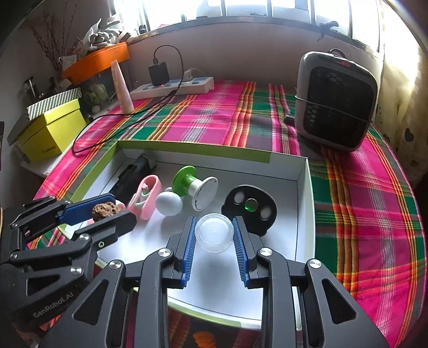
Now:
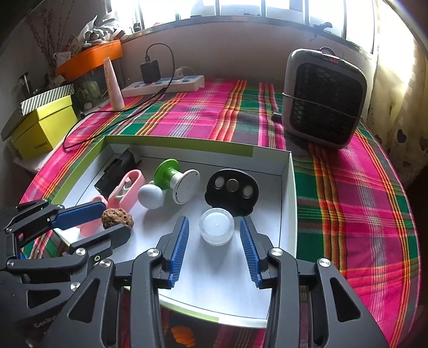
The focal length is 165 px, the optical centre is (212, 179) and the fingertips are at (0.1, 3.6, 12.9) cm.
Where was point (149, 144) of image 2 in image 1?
[164, 149]
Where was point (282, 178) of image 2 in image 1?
[298, 184]
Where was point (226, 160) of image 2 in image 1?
[243, 165]
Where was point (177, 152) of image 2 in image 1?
[192, 158]
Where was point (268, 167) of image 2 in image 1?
[285, 173]
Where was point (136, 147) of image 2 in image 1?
[150, 152]
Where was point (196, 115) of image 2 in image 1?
[208, 118]
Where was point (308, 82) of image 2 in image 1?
[321, 86]
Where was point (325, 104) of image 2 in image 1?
[338, 108]
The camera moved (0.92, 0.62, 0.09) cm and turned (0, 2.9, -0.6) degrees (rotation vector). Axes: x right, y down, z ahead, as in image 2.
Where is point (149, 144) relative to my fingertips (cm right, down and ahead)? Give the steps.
Match in image 1: (164, 149)
Lens distortion: small
Corrected for the turn = (164, 149) rotated by (0, -2.9, 0.6) degrees = (155, 148)
Disparity in x = 155 - 149 = 6 px, too small to triangulate
Depth by eye ≈ 18.4 cm
Right of the camera ≈ -7.5 cm
Down from the camera ≈ -4.2 cm
Offset = (right, down, depth) - fingertips = (-7.5, -4.2, 18.4) - (0.1, 3.6, 12.9) = (-7.6, -7.8, 5.5) cm
Between the fingers? no
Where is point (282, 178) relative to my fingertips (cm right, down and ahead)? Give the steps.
Match in image 1: (298, 184)
Lens distortion: too large to triangulate
Depth by eye ≈ 16.0 cm
Right of the camera ≈ 7.2 cm
Down from the camera ≈ -0.1 cm
Offset = (right, down, depth) - fingertips = (7.2, -0.1, 16.0) - (0.1, 3.6, 12.9) = (7.1, -3.7, 3.1) cm
Between the fingers? no
